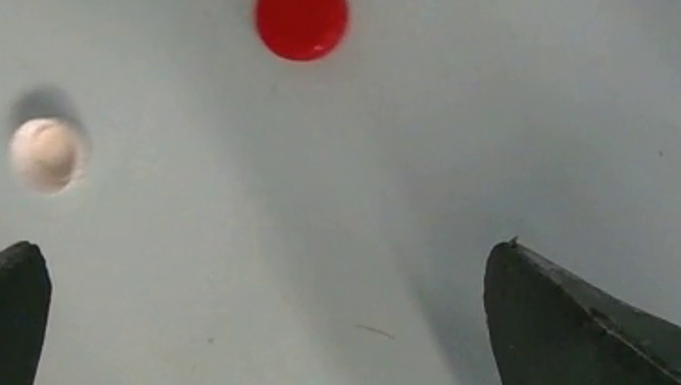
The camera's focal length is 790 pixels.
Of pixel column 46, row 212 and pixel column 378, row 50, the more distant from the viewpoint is pixel column 46, row 212.
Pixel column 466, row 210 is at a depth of 0.272 metres.
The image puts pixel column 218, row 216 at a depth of 0.293 metres.
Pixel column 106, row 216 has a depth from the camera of 0.304 metres.
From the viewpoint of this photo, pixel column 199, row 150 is 0.291 metres away.
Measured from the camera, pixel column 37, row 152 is 0.304 metres away.
